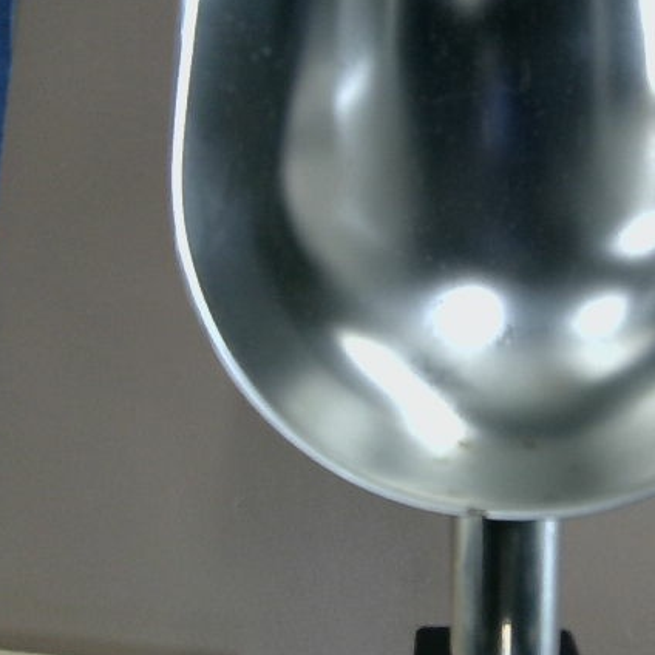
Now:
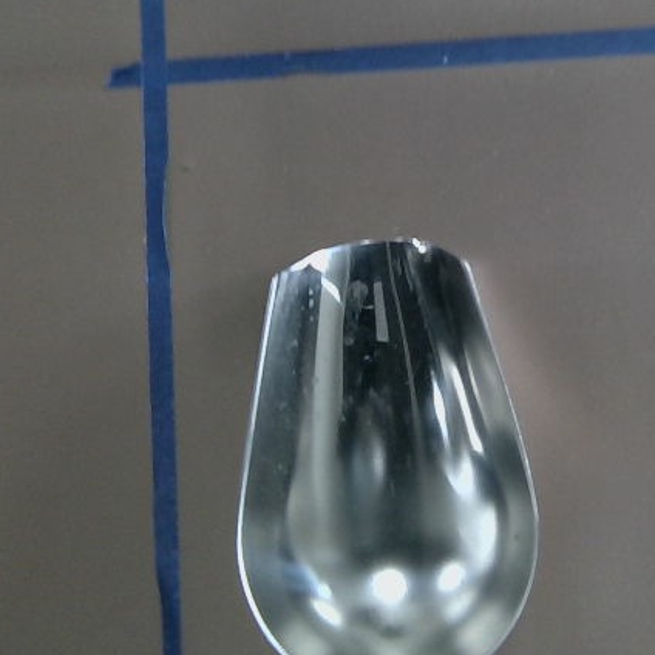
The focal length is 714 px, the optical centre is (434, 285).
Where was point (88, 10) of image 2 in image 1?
out of view
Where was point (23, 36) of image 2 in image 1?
out of view
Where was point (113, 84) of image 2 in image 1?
out of view
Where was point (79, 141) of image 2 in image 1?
out of view
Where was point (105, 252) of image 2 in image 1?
out of view
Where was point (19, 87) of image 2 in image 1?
out of view
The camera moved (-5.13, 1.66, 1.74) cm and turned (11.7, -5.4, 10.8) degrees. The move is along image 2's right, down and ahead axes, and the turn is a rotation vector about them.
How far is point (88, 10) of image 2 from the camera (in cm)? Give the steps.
Same point in image 1: out of view, so can't triangulate
Depth by eye ≈ 28.2 cm
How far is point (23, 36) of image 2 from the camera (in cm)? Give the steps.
Same point in image 1: out of view, so can't triangulate
Depth by eye ≈ 28.4 cm
